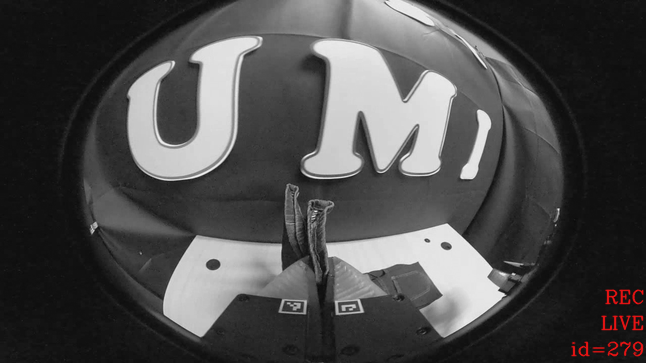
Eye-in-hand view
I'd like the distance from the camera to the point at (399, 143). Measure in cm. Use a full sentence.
The distance between the lens and the point at (399, 143) is 28.3 centimetres.
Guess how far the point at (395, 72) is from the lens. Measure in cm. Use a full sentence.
The point at (395, 72) has a depth from the camera of 20.4 centimetres.
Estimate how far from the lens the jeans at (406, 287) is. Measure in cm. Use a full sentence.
Relative to the camera, the jeans at (406, 287) sits at a depth of 32.2 centimetres.
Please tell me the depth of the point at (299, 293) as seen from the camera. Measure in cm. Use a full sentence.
The z-distance from the camera to the point at (299, 293) is 7.2 centimetres.
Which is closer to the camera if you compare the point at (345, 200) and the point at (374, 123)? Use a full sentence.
When the point at (345, 200) and the point at (374, 123) are compared by distance to the camera, the closer is the point at (374, 123).
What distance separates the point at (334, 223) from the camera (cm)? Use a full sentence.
The point at (334, 223) has a depth from the camera of 39.9 centimetres.
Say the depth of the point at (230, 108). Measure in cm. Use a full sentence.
Along the camera's viewing axis, the point at (230, 108) is 19.6 centimetres out.
